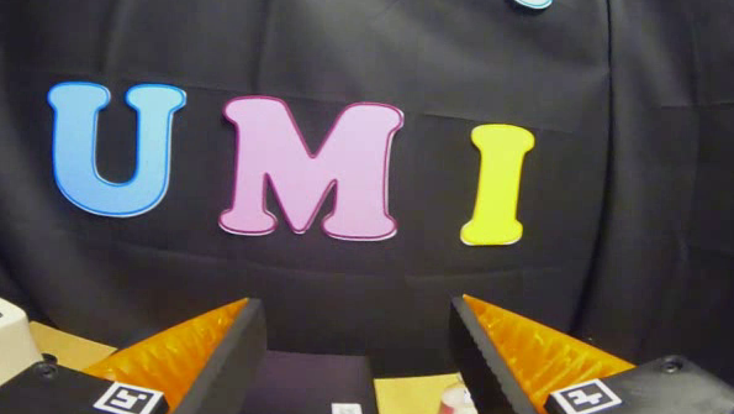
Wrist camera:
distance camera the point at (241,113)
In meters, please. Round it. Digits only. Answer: 0.74
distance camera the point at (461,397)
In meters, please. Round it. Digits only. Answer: 0.48
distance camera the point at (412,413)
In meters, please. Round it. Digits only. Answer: 0.63
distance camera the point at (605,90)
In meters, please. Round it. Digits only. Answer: 0.91
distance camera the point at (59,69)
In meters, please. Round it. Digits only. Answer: 0.64
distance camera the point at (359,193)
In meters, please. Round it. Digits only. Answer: 0.80
